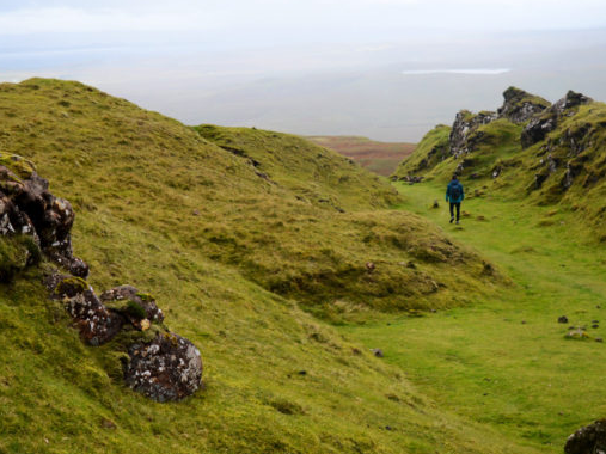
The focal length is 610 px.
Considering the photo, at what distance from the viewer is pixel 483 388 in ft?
79.6

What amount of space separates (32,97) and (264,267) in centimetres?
2779

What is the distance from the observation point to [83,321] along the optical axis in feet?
46.8

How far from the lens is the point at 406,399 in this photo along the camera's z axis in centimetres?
2153

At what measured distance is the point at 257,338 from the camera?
75.0ft

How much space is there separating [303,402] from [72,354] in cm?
693

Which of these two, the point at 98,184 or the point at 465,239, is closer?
the point at 98,184

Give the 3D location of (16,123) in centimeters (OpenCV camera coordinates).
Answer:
(-1916, -701, 4079)

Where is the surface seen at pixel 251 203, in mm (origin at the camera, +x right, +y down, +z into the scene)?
(-3539, -1714, 42343)

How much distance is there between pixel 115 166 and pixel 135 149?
13.7 feet

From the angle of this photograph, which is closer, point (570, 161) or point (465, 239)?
point (465, 239)

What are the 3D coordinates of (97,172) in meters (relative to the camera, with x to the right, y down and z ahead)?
(-12.91, -3.52, 38.51)

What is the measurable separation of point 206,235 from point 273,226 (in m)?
5.00

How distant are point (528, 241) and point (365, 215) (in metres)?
16.3

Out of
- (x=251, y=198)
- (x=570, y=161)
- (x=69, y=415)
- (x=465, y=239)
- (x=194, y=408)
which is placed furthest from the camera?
(x=570, y=161)

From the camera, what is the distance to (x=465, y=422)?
835 inches

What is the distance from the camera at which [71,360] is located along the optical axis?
13.2m

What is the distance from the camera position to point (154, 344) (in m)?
14.7

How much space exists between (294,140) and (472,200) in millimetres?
23841

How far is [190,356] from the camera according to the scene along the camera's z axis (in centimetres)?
1535

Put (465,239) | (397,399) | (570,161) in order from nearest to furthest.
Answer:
(397,399)
(465,239)
(570,161)

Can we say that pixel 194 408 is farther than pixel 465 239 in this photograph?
No

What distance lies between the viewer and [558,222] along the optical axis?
57.1 meters
